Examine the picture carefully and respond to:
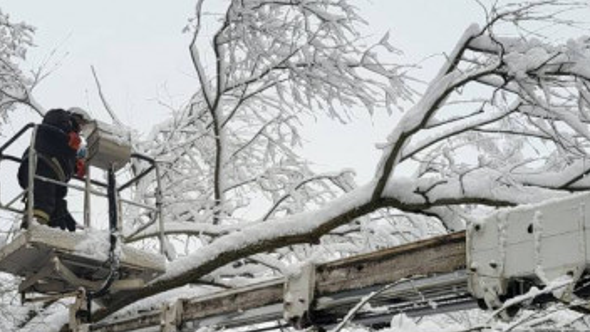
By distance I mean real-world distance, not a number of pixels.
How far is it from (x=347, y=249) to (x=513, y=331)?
6.42 m

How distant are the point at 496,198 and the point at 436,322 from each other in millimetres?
2587

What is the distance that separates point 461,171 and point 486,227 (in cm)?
189

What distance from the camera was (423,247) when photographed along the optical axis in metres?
5.53

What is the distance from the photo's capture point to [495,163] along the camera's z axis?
8.58 m

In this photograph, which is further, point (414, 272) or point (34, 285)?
point (34, 285)

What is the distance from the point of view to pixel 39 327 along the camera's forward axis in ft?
26.7

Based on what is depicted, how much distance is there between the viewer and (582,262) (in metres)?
4.73

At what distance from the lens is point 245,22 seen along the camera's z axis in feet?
29.9

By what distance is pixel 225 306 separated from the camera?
696 centimetres

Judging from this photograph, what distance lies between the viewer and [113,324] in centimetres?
808

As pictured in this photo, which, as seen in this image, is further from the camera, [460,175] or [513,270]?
[460,175]

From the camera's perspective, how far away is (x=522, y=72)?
21.8 feet

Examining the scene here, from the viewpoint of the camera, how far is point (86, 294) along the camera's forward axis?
7.65m

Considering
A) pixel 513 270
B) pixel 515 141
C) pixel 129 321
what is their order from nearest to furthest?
pixel 513 270 → pixel 129 321 → pixel 515 141

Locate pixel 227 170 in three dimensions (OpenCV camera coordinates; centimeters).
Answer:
(-88, 5, 1221)

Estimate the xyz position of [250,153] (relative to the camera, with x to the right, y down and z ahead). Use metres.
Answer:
(-0.60, -0.17, 12.67)

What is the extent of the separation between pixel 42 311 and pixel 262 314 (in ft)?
9.75

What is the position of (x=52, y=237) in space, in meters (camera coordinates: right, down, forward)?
(-1.74, 0.51, 6.72)

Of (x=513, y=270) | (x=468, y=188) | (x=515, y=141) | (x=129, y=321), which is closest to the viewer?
(x=513, y=270)

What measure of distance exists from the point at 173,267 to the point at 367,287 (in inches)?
89.4

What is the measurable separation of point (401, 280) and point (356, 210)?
174cm

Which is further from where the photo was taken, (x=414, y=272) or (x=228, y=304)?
(x=228, y=304)
